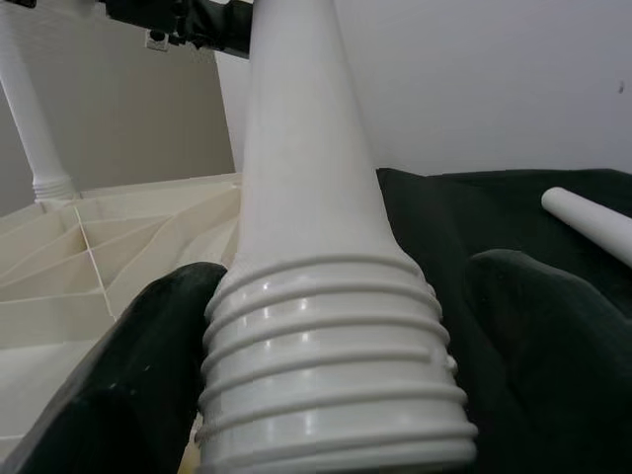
In the real scene, the spot at pixel (520, 295) and the spot at pixel (230, 360) are separated by 2.1 inches, point to point.
In this image, the depth of the spot at pixel (381, 305) is roughly 2.5 inches.
Between the spot at pixel (294, 250) and the spot at pixel (305, 35), the one lying at greater depth is the spot at pixel (305, 35).
The estimated depth of the spot at pixel (87, 361) from the camera is 2.4 inches.
The actual distance between the spot at pixel (362, 261) and the spot at pixel (305, 35) is close to 4.3 inches.
The image puts the spot at pixel (230, 360) at a depth of 2.5 inches.
The distance between the lens and the spot at pixel (520, 295) is 3.0 inches.
Measured from the camera, the spot at pixel (362, 261) is 2.7 inches away.
